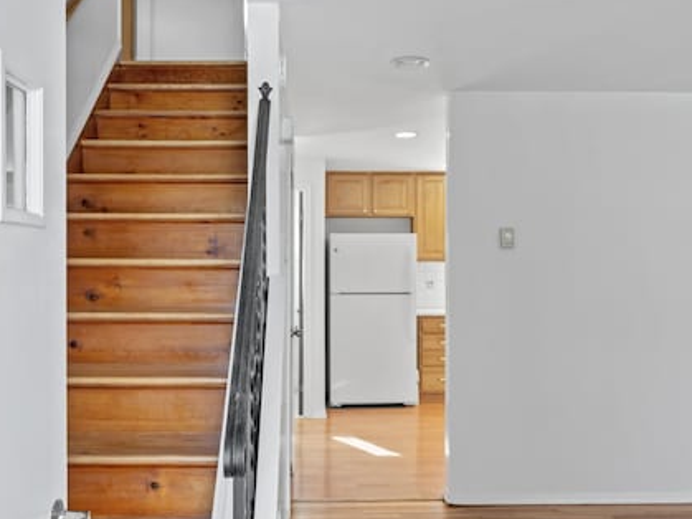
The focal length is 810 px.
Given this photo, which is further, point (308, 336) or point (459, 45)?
point (308, 336)

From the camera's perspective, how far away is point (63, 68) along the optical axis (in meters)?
1.26

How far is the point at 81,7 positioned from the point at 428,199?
4167mm

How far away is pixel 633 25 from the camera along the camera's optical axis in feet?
10.9

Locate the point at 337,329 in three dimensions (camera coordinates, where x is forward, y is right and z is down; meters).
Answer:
(7.22, -0.07, 0.63)

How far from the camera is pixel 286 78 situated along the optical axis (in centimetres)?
402

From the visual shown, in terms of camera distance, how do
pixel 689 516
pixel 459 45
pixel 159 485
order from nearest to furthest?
1. pixel 159 485
2. pixel 459 45
3. pixel 689 516

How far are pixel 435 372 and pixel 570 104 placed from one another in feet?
12.5

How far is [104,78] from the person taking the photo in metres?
4.12

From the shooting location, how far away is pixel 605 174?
4.55 meters

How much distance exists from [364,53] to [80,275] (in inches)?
63.9

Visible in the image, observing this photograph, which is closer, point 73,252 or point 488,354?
point 73,252

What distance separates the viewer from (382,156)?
674 cm

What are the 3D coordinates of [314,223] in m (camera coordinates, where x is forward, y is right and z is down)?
(6.98, -0.27, -0.30)

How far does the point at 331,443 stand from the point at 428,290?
2.51 meters

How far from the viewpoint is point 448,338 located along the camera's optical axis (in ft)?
14.7

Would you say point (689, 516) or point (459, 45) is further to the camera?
point (689, 516)

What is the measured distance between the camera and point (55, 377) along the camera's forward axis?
3.84 feet

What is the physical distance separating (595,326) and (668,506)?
1043 mm

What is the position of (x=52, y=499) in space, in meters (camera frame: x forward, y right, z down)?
(1.15, -0.42, 0.35)

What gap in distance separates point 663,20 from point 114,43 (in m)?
2.78

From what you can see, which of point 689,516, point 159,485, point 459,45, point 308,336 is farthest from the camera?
point 308,336

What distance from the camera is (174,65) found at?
438cm
